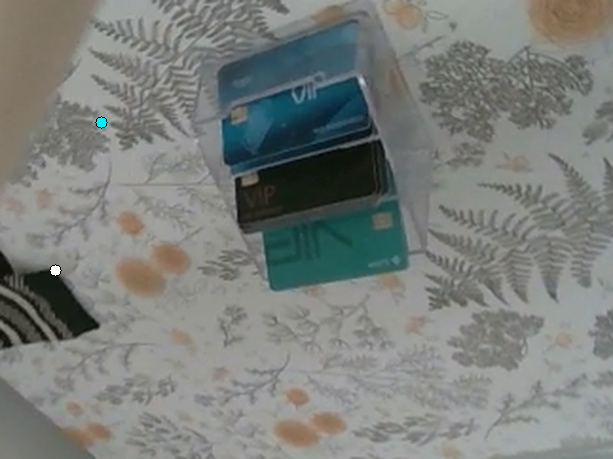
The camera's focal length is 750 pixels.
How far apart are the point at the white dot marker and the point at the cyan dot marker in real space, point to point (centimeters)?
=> about 16.7 cm
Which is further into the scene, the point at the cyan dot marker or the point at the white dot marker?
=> the point at the white dot marker
